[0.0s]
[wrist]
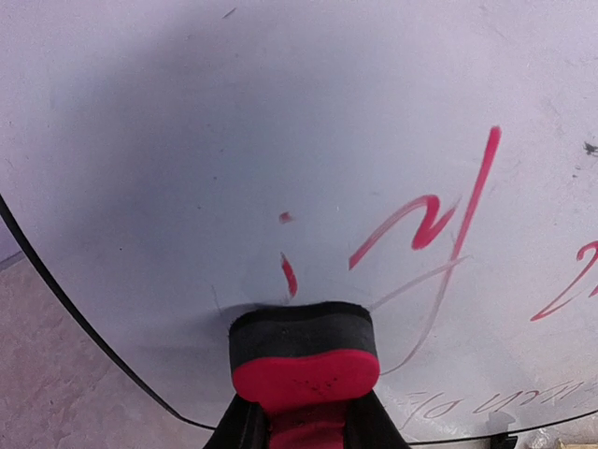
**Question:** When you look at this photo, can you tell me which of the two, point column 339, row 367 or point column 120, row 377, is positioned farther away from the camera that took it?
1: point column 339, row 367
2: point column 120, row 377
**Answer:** 2: point column 120, row 377

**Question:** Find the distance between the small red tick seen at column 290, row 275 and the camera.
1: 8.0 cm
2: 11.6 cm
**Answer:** 1: 8.0 cm

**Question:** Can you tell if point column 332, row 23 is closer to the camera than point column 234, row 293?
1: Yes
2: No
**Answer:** 1: Yes

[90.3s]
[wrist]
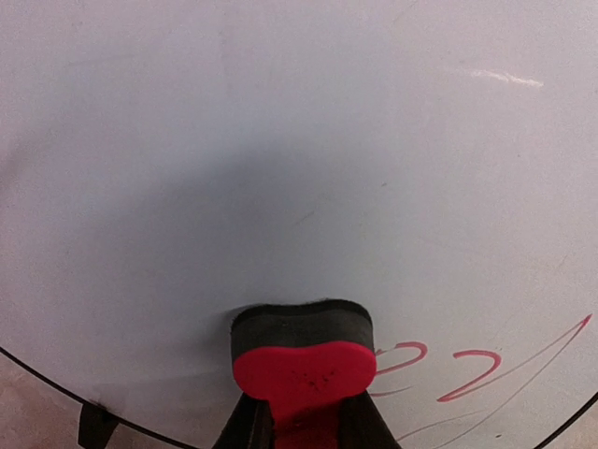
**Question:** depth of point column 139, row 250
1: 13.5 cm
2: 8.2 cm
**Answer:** 2: 8.2 cm

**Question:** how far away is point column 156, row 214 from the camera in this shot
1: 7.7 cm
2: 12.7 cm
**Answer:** 1: 7.7 cm

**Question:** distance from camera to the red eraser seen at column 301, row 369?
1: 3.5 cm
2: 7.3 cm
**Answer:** 2: 7.3 cm

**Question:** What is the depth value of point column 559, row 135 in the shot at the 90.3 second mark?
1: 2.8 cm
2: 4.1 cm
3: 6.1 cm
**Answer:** 3: 6.1 cm

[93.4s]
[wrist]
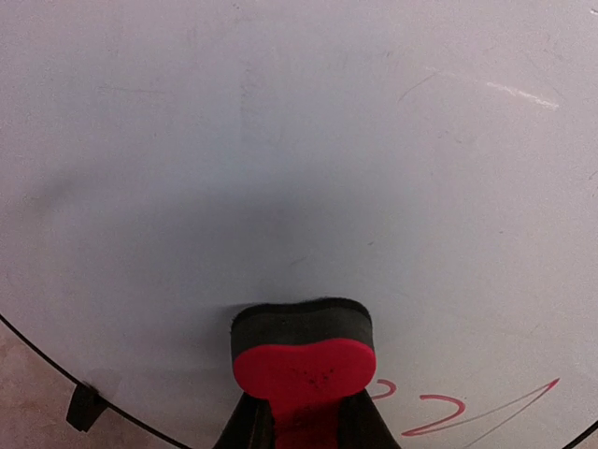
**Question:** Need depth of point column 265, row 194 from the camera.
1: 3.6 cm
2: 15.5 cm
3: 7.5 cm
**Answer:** 3: 7.5 cm

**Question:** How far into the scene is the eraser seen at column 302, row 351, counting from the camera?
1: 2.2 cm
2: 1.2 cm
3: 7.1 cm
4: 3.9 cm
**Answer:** 3: 7.1 cm

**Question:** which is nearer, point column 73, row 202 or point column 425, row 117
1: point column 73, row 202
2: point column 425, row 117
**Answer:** 2: point column 425, row 117

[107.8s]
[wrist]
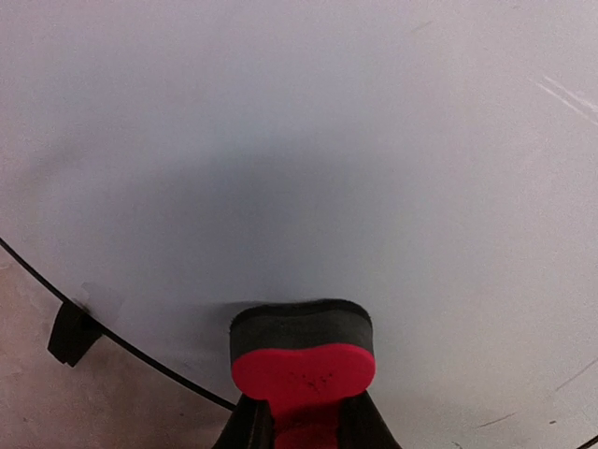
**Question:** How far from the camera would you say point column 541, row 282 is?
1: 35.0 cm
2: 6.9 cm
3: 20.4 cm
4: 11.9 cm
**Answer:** 2: 6.9 cm

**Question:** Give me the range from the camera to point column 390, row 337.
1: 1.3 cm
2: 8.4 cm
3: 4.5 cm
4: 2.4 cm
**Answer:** 2: 8.4 cm

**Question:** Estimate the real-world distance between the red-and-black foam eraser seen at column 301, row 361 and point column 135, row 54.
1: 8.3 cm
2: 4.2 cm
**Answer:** 1: 8.3 cm

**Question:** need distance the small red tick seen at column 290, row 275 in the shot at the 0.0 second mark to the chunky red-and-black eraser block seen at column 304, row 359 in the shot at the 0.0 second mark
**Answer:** 2.1 cm.

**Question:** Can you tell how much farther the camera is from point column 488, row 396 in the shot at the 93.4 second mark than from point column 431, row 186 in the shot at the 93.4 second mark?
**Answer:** 2.3 cm.

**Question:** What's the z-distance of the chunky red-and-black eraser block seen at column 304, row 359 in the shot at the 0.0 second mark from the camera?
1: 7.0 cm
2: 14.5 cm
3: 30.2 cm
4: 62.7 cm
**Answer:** 1: 7.0 cm

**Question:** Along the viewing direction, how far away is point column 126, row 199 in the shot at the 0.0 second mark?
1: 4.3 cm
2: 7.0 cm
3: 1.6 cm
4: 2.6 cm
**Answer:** 2: 7.0 cm

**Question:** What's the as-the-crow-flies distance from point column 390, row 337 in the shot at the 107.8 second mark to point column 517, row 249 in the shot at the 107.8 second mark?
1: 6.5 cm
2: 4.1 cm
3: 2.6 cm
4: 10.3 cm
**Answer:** 2: 4.1 cm

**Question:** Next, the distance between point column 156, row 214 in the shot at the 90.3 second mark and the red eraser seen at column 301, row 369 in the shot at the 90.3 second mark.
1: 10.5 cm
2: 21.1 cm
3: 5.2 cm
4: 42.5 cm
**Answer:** 3: 5.2 cm

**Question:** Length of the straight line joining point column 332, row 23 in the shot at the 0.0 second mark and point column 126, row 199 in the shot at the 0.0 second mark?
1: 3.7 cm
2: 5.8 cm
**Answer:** 2: 5.8 cm

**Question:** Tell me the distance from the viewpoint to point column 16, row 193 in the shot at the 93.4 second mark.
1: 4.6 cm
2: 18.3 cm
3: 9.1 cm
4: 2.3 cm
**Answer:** 3: 9.1 cm

